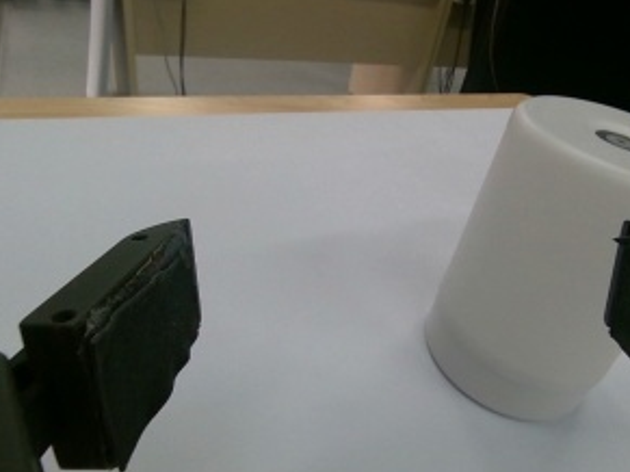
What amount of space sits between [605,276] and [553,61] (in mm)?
1300

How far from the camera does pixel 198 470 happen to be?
173 millimetres

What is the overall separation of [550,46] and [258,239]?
4.177ft

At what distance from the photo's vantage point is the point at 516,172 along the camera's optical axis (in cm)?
16.5

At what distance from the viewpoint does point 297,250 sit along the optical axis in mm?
281

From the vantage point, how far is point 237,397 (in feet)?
0.649

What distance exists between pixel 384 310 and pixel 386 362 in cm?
3.5

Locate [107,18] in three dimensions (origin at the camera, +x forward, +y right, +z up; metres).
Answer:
(1.515, -0.644, 0.680)

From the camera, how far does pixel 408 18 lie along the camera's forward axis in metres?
1.732

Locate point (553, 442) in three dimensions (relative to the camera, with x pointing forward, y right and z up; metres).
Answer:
(0.197, 0.104, -0.091)

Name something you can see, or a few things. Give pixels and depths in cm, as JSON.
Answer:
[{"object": "cylinder", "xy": [574, 258], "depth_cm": 15.8}]

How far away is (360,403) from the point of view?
0.201 meters

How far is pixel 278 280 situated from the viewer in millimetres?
257

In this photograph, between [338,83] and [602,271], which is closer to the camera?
[602,271]

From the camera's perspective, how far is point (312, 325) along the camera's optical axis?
0.769ft

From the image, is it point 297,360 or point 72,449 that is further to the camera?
point 297,360

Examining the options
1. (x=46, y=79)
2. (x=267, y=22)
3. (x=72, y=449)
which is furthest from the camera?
(x=46, y=79)

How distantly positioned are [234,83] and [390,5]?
2.075 ft
